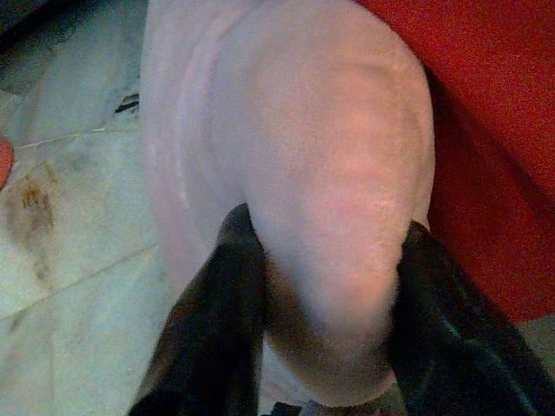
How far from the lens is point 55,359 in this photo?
1.597 ft

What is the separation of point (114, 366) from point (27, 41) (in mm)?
848

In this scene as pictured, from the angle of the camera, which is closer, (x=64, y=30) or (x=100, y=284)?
(x=100, y=284)

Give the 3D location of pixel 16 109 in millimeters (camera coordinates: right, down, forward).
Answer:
(-584, -213, 786)

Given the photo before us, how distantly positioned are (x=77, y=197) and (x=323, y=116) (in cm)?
62.5

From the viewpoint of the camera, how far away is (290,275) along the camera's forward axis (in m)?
0.07

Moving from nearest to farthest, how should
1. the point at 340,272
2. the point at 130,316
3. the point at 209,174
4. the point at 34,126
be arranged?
the point at 340,272, the point at 209,174, the point at 130,316, the point at 34,126

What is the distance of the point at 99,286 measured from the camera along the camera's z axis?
50.4 centimetres

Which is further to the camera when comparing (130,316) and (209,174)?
(130,316)

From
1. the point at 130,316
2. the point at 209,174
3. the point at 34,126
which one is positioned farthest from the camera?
the point at 34,126

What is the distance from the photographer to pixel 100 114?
659mm

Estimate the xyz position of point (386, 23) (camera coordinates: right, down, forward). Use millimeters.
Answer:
(26, -43, 83)

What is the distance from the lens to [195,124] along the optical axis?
12.7 centimetres

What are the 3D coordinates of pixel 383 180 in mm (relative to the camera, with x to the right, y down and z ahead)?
(20, -4, 65)

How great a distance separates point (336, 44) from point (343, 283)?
5.1 centimetres

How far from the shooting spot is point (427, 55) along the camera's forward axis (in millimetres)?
84

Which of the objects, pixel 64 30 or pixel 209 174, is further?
pixel 64 30

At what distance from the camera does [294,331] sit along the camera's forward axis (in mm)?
73

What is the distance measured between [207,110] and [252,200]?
2.05 inches

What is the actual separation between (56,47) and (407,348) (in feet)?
3.30

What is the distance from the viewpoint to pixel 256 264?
2.65 inches

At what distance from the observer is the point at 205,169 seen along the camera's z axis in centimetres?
12.0
